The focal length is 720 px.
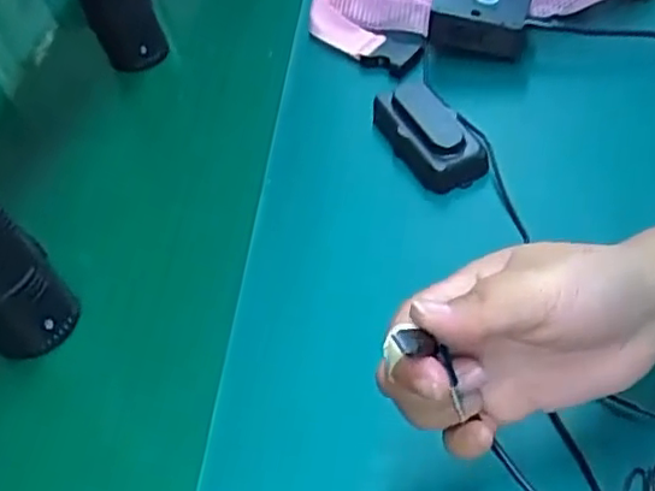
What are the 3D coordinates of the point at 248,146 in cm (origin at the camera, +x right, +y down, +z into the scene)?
(-8.5, -10.9, 80.0)

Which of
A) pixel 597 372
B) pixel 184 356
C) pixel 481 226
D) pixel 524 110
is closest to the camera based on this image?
pixel 597 372

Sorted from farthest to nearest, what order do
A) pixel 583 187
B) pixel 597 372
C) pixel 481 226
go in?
pixel 583 187, pixel 481 226, pixel 597 372

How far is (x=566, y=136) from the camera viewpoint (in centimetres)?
63.2

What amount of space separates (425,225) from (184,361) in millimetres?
643

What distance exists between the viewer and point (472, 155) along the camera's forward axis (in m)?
0.49

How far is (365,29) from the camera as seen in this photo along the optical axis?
2.075 ft

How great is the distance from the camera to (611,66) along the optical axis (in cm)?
58.4

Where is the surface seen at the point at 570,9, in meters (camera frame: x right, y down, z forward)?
(0.207, -0.203, 0.593)

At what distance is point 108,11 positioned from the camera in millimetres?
643

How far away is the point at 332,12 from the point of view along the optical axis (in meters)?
0.63

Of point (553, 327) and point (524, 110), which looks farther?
point (524, 110)

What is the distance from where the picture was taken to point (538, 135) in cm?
62.1

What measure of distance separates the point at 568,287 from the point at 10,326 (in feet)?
1.10

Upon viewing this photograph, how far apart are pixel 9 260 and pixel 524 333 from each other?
1.006 ft

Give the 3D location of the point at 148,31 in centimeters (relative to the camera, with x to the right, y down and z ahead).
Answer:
(-15.6, -18.9, 65.5)

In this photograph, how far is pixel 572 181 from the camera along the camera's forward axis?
67.8cm

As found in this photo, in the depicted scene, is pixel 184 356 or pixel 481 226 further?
pixel 184 356

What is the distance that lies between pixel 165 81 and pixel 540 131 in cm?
35.4

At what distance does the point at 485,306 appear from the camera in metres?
0.26

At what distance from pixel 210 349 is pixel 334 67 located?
1.877 feet

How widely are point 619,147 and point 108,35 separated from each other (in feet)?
1.57

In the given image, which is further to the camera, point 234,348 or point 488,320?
point 234,348
